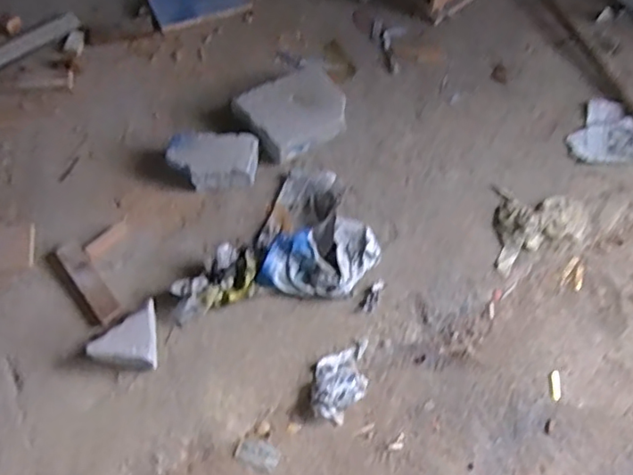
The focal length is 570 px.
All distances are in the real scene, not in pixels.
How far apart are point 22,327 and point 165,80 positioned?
0.715 metres

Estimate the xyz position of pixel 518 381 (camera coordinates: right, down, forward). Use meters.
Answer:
(0.440, 0.314, 1.238)

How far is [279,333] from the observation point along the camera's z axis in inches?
49.16

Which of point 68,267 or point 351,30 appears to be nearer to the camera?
point 68,267

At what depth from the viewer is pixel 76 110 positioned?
59.07 inches

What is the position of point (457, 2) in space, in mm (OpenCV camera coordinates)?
(417, -695, 1653)

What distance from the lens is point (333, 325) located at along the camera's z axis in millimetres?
1249

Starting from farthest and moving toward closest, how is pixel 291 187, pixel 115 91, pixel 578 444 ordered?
pixel 115 91 → pixel 291 187 → pixel 578 444

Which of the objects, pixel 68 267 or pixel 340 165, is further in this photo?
pixel 340 165

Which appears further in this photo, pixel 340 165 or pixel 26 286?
pixel 340 165

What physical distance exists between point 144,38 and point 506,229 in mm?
1098

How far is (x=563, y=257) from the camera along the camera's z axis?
4.408 ft

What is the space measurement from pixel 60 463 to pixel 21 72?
3.270 ft

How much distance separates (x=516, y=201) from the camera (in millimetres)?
1380

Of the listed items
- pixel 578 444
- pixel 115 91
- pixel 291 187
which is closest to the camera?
pixel 578 444

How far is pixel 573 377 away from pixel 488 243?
13.60 inches

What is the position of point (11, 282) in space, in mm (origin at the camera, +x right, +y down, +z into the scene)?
(-659, 97, 1283)

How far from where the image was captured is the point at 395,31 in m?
1.641

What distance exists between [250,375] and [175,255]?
1.066ft

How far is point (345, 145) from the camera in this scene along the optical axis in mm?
1468

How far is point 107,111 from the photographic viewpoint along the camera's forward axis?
1507 millimetres

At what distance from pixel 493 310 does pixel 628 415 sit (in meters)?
0.346

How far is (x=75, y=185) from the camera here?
1.406 metres
